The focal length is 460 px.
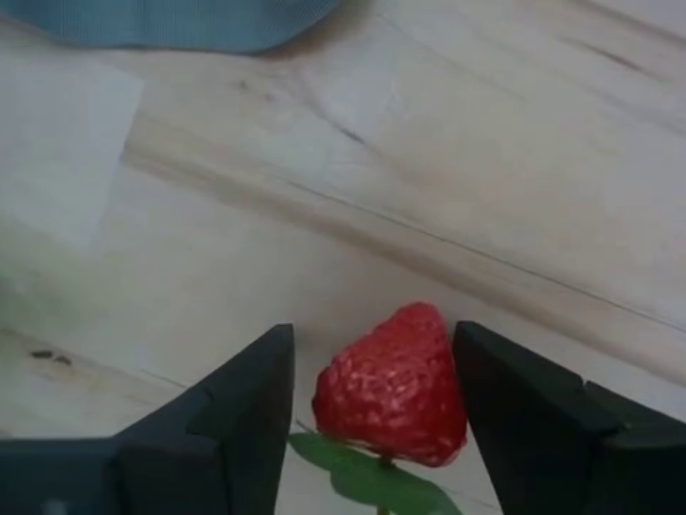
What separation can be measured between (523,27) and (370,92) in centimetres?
3.7

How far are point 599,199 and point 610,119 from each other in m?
0.02

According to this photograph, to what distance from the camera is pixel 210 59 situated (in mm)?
109

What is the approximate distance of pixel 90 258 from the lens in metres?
0.11

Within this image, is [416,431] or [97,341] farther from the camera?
[97,341]

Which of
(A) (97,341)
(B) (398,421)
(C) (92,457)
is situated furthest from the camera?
(A) (97,341)

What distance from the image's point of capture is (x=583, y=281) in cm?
11.0

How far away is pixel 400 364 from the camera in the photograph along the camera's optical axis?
0.10m

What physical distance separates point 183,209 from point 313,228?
32 mm

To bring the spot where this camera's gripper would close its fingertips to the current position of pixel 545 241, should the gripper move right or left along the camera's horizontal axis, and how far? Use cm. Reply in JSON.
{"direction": "right", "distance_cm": 3.9}

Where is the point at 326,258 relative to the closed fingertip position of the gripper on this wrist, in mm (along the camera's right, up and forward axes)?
(-12, 19, 2)

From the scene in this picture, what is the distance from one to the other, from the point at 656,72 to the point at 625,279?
47 mm

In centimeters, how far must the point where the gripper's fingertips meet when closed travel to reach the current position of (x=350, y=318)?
0.8

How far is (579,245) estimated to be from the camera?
109 millimetres

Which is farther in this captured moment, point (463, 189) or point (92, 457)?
point (463, 189)

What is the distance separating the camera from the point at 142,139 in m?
0.11

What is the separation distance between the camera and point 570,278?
0.11 m

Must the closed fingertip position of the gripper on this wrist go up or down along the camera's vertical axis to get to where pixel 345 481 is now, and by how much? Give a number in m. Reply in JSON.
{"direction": "down", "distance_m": 0.034}

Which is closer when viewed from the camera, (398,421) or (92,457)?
(92,457)

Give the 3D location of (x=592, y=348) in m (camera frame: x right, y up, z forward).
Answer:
(0.059, -0.022, 0.111)

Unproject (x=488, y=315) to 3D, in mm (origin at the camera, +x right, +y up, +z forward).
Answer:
(34, -14, 111)

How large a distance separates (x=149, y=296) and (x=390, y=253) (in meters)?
0.06

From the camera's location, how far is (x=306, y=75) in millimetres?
108

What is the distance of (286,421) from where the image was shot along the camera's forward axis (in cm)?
9.1

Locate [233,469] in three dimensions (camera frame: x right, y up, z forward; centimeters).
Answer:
(-1.5, -2.8, 6.1)

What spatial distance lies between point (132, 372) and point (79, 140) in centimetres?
5.8

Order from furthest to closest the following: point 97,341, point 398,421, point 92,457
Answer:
point 97,341
point 398,421
point 92,457
